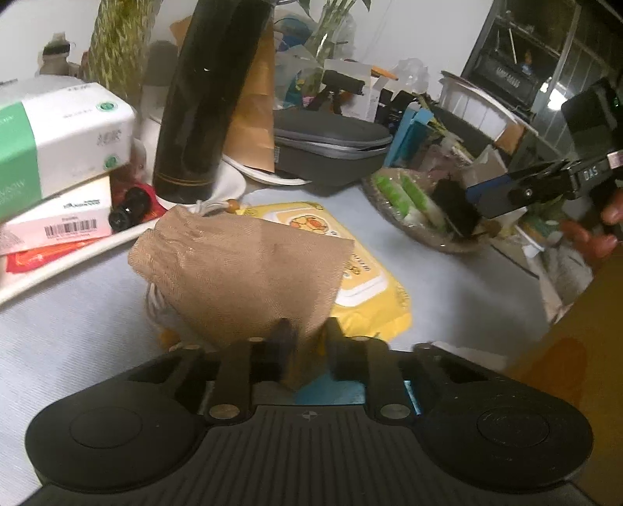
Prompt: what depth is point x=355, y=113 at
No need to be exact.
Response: 52cm

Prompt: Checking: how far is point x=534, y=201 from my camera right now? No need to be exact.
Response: 14cm

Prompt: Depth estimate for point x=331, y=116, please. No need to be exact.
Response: 42cm

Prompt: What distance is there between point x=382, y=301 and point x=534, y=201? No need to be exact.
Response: 13cm

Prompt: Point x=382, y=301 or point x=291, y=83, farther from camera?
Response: point x=291, y=83

